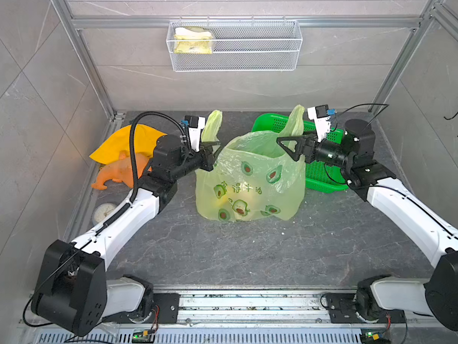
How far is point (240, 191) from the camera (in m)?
0.799
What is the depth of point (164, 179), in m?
0.649
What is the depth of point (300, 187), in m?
0.790
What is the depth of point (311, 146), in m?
0.681
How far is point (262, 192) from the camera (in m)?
0.774
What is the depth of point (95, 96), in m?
1.154
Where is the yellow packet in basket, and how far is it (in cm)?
(195, 43), 88.4 cm
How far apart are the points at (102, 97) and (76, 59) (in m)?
0.196
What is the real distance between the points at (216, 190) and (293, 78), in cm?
58.7
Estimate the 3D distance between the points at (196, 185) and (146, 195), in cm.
23.6
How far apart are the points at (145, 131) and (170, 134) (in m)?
0.519
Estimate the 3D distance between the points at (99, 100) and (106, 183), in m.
0.387
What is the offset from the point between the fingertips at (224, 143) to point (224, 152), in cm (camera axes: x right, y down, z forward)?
0.1, 2.4, -0.8
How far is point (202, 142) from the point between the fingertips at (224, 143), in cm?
7.9
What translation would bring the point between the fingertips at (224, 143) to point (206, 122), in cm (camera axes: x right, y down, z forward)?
-4.6, -5.9, -7.2
